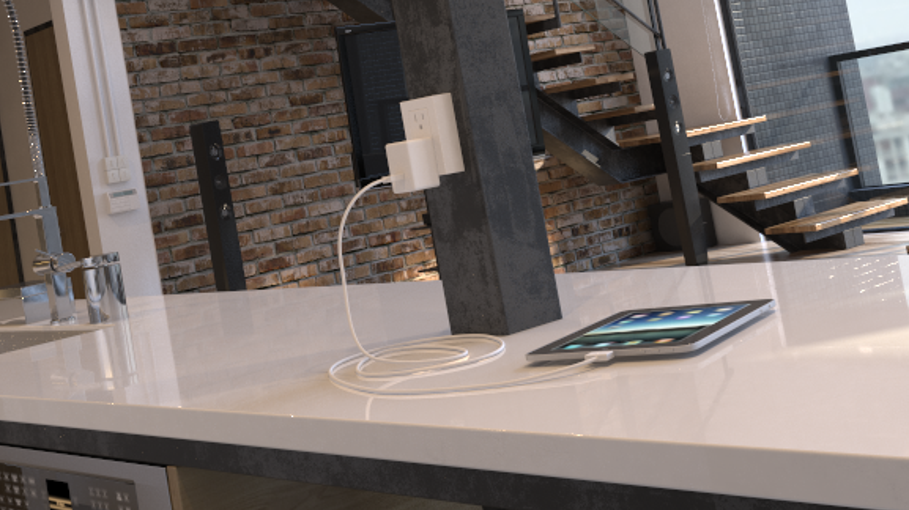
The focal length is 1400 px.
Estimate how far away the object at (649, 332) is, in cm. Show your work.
Opposite edges: (528, 359), (772, 301)
True size ≈ 26.2 cm
Size in pixels = sqrt((772 - 528)^2 + (359 - 301)^2) = 251 px
Depth = focal length * true size / size in pixels = 1400 * 26.2 / 251 = 146.1 cm
